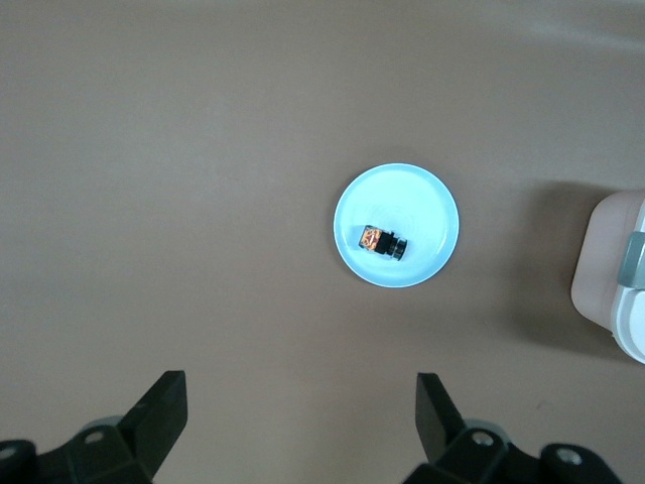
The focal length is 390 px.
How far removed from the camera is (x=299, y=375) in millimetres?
628

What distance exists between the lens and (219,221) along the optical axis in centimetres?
60.8

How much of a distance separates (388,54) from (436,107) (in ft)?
0.35

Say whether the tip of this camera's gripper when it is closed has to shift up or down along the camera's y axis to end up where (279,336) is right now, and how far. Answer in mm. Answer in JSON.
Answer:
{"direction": "down", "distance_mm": 81}

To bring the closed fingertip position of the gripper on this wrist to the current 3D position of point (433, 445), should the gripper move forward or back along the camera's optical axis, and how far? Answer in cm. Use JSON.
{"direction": "back", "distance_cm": 3.8}

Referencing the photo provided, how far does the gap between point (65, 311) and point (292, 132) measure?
18.39 inches

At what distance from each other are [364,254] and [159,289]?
0.33 meters

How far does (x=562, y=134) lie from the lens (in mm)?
579

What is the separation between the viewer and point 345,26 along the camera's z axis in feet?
1.88

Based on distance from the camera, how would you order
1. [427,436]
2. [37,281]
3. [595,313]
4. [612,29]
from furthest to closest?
[37,281]
[612,29]
[595,313]
[427,436]

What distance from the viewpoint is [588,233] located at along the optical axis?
0.57 m

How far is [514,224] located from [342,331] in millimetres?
313

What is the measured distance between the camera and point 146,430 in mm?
118

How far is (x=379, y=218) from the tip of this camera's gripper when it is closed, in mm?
455

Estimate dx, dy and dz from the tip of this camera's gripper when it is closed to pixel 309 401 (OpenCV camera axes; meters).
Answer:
(-0.015, 0.190, 0.467)

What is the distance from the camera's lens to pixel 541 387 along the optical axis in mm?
617

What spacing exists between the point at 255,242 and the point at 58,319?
0.35 m

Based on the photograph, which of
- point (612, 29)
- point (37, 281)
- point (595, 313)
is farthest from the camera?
point (37, 281)

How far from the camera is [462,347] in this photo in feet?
2.02

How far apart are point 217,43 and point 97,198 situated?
11.90 inches

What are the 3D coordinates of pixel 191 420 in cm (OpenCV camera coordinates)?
(-22.1, 28.8, 64.1)

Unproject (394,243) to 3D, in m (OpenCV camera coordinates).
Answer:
(0.100, -0.004, 0.569)

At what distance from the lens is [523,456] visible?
10.6cm

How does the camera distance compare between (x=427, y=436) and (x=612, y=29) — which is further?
(x=612, y=29)

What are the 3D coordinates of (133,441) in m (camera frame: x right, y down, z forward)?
(-0.056, 0.057, 0.113)

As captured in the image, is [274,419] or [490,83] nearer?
[490,83]
